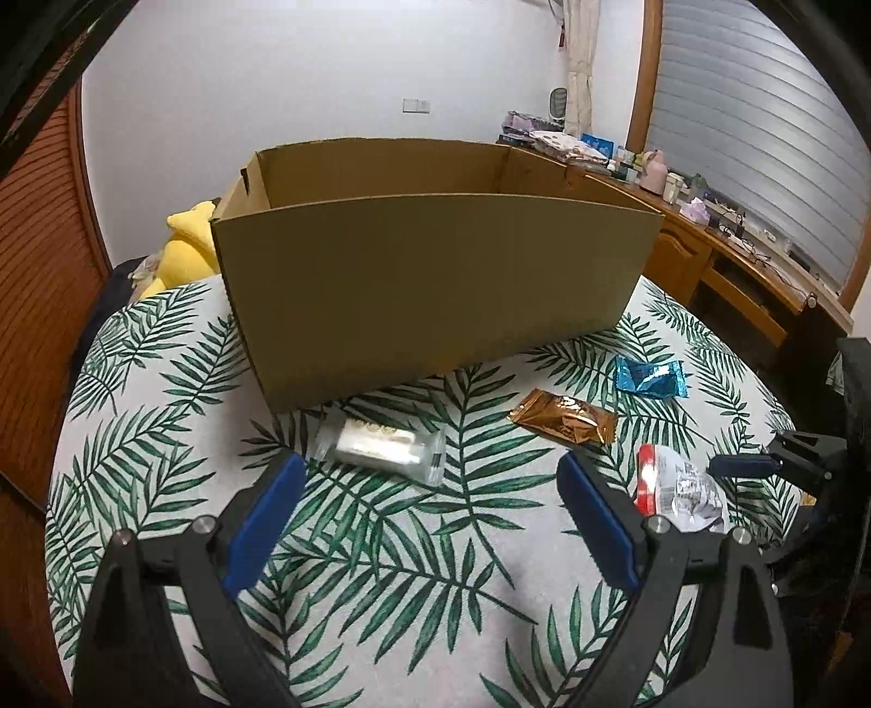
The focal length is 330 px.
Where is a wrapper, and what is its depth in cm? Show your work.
Pixel: (409, 453)
Opposite edges: (318, 430), (444, 459)
Apparent size = sqrt((444 - 318)^2 + (459 - 430)^2) = 129 px
Actual size ≈ 6.9 cm
Depth = focal length * actual size / apparent size = 330 * 6.9 / 129 = 17.7 cm
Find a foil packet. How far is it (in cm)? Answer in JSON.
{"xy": [566, 419], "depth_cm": 18.9}
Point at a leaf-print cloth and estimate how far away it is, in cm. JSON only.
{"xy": [394, 591], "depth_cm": 12.4}
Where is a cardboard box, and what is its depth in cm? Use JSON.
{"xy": [373, 264], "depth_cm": 14.4}
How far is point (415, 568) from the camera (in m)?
0.133
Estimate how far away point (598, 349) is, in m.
0.264
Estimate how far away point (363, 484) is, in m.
0.163
